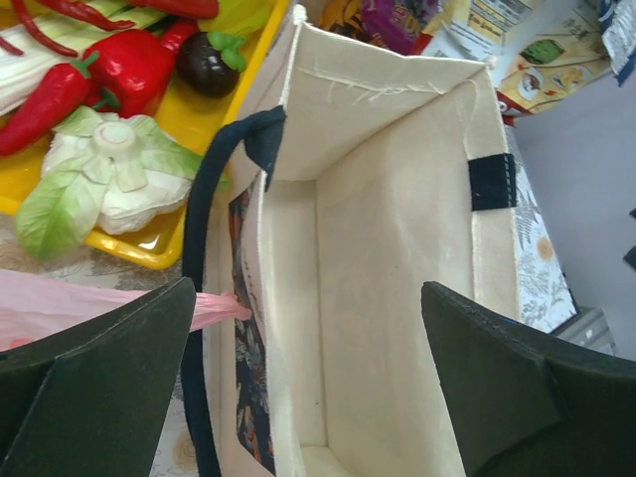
The pink bag located at 41,307 lies to the gripper's left.
Along where the gripper points, the separation between its tips and the pink bag located at 41,307 is 2.3 cm.
